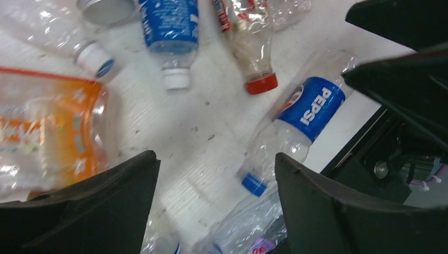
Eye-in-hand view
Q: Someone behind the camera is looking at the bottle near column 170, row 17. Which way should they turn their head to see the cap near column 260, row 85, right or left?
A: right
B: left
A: A: right
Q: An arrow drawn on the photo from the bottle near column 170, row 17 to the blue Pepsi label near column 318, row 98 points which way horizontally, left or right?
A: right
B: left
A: A: right
